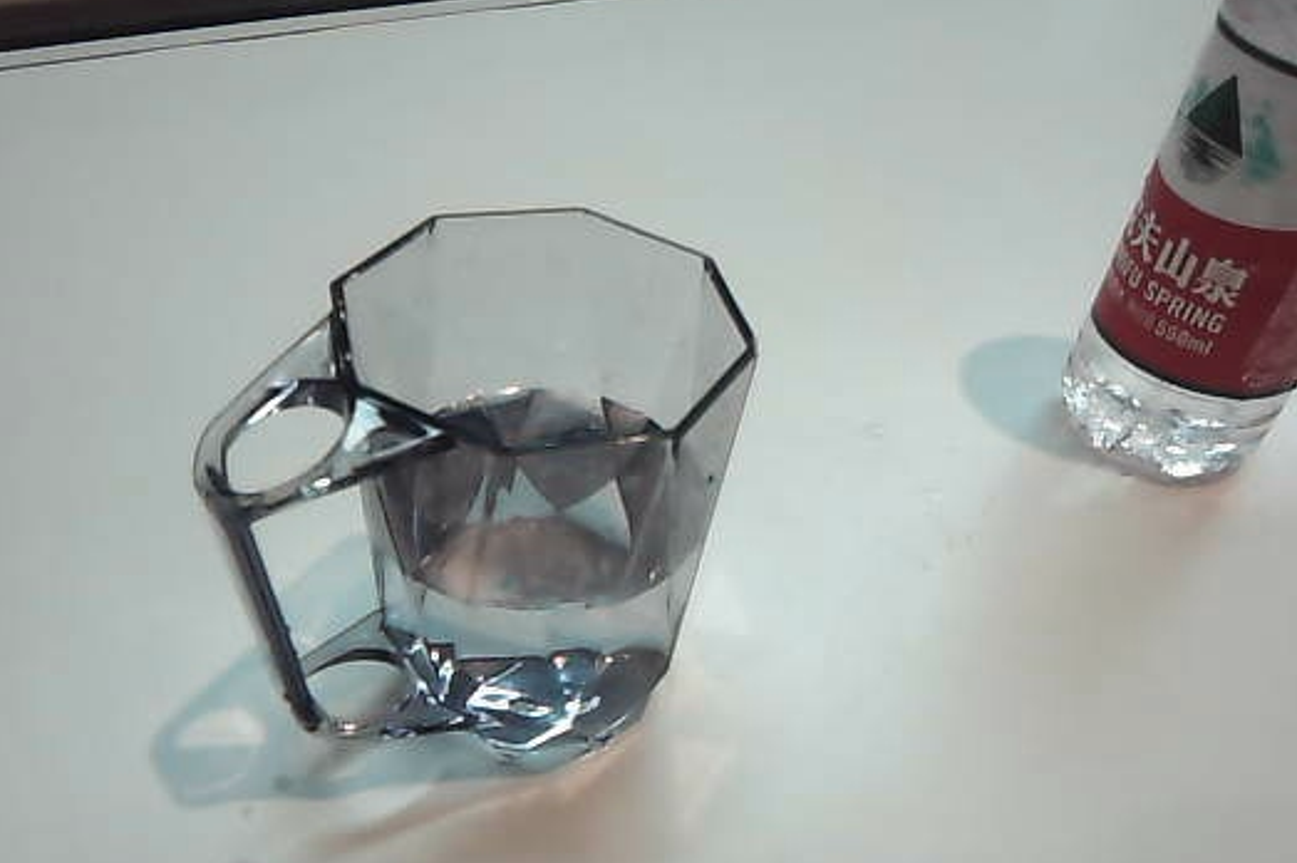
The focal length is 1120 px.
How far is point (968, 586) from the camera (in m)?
0.315
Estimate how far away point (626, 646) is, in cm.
24.5
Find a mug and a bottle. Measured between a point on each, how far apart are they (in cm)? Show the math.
Mug: pixel (534, 373), depth ≈ 25.8 cm
Bottle: pixel (1283, 174), depth ≈ 28.2 cm
Offset in the image plane ≈ 19.2 cm
Depth offset = 28.2 - 25.8 = 2.4 cm
Distance = √(offset in the image plane² + depth offset²) = √(19.2² + 2.4²) = 19.3 cm
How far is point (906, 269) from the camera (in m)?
0.430
